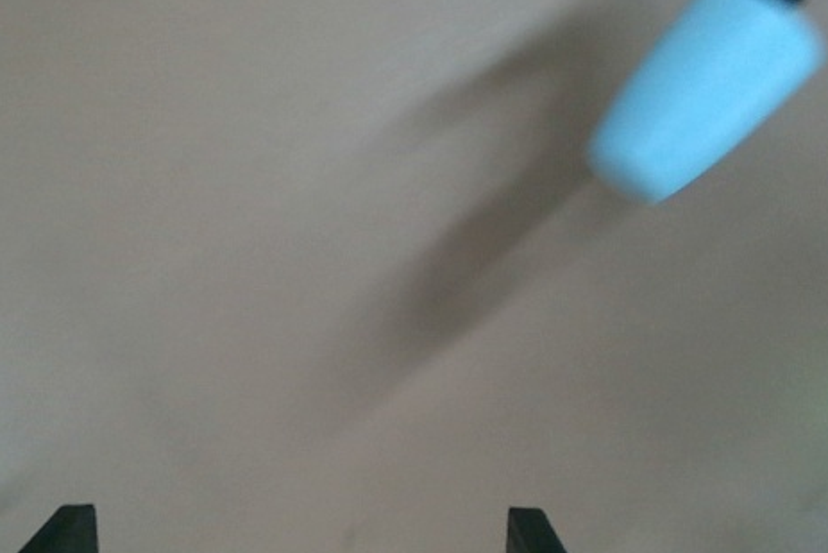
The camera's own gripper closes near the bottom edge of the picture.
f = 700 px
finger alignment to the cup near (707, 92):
right 22.7 cm and up 15.7 cm
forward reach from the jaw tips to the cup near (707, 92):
26.4 cm
